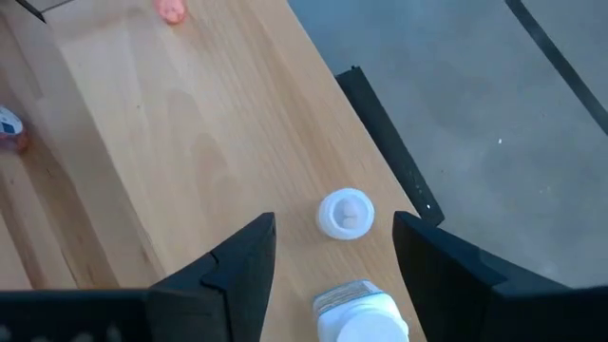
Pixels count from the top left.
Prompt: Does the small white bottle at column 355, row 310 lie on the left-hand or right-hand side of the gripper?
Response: Right!

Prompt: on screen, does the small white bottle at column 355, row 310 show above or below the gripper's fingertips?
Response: In the image, the small white bottle at column 355, row 310 is below the gripper's fingertips.

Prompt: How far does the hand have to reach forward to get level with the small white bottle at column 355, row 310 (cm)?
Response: 3.0 centimeters in the pointing direction.

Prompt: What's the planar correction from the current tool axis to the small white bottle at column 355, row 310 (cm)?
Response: Shift 1.4 centimeters to the right and 6.9 centimeters down.

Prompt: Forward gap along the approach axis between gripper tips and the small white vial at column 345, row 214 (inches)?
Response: Looks like 2.8 inches.

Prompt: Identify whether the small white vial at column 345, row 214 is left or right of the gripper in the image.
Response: My answer: right.

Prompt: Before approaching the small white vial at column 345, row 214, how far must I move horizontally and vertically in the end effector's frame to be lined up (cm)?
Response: To line the gripper up with the small white vial at column 345, row 214 in its own frame, it should move 1.1 centimeters to the right and 3.5 centimeters down.

